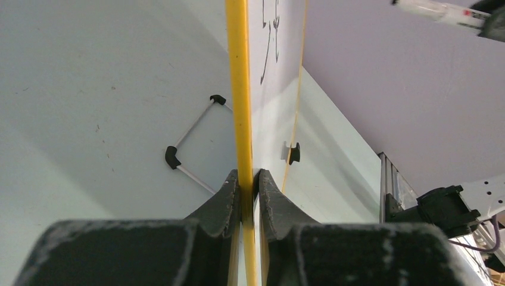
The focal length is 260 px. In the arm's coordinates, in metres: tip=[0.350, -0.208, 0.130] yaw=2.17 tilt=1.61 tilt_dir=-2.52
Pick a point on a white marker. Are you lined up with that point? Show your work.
White marker: at (446, 13)
Where the gripper would land if lowered straight down: (251, 176)
Gap right in the image: about 0.044 m
Gap up in the image: about 0.061 m
Image right, in the arm's axes = (cos(yaw), sin(yaw)) = (cos(2.17), sin(2.17)) = (-0.564, 0.826)
Image up, in the arm's axes = (-sin(yaw), cos(yaw)) = (-0.826, -0.564)
Move = gap right * image right + gap up * image up = 0.044 * (-0.564, 0.826) + 0.061 * (-0.826, -0.564) = (-0.075, 0.002) m
Target = tip + move = (0.350, -0.208) + (-0.075, 0.002) = (0.275, -0.206) m
Length of the move = sqrt((-0.075)^2 + 0.002^2) = 0.075 m
Lined up (within 0.02 m)? 0.075 >= 0.02, so no
